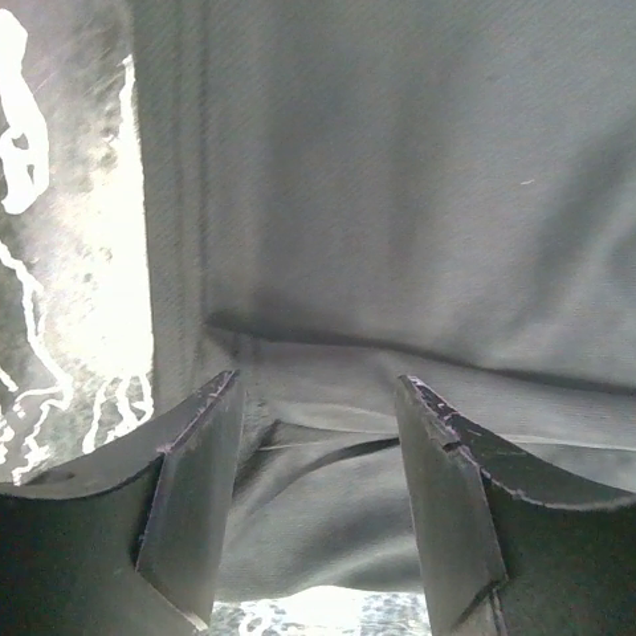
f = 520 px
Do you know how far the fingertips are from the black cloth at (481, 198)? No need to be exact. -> around 3 in
